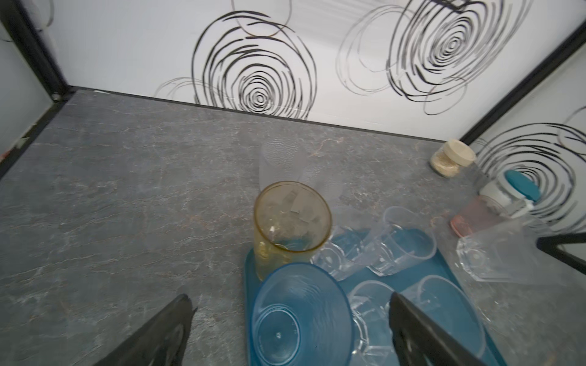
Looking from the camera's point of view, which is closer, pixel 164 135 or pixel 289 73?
pixel 164 135

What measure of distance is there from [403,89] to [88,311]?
0.774 metres

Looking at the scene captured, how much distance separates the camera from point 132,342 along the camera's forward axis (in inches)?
2.56

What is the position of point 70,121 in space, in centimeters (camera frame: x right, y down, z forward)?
(-41.0, -11.3, 38.0)

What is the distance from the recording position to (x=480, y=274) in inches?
16.20

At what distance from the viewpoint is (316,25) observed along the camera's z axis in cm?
45.5

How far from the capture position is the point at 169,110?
0.463m

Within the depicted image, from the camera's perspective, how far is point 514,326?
366mm

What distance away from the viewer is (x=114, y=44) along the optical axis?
430 millimetres

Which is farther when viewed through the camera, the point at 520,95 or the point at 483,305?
the point at 520,95

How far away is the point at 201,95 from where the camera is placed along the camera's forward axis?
0.524 meters

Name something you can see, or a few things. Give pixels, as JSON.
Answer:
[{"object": "blue glass", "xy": [301, 313]}, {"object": "amber glass", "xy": [292, 221]}]

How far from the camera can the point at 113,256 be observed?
275 mm

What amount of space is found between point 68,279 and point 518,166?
3.470ft

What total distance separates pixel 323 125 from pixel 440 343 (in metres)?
0.565

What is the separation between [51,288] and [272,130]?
43.3cm

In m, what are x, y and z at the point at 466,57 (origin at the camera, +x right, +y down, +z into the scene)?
(0.467, -0.321, 0.547)

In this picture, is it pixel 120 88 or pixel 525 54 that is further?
pixel 525 54
